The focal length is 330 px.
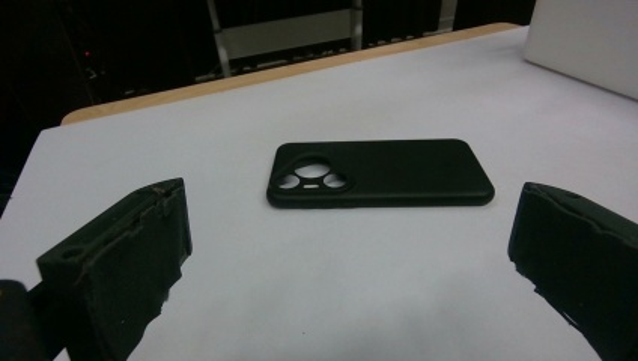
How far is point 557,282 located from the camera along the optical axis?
76 mm

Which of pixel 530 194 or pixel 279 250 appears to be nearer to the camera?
pixel 530 194

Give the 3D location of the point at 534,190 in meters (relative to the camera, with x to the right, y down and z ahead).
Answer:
(0.054, 0.002, 0.081)

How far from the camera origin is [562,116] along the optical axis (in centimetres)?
32.2

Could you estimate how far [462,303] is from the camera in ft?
0.574

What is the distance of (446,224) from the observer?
0.219 metres

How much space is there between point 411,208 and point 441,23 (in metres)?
2.814

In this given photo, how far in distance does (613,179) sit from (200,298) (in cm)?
30.5

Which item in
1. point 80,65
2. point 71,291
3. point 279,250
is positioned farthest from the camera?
point 80,65

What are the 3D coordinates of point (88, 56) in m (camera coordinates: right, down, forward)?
(-1.170, -0.632, 1.640)

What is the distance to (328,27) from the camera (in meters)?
1.766

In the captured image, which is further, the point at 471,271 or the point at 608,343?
the point at 471,271

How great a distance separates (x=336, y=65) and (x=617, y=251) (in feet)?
1.617

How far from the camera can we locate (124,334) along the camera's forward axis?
0.214ft

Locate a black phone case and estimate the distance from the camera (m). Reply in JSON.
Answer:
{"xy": [379, 172], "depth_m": 0.250}

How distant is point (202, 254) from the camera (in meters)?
0.210

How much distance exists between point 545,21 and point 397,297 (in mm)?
406

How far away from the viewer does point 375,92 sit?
1.273 feet
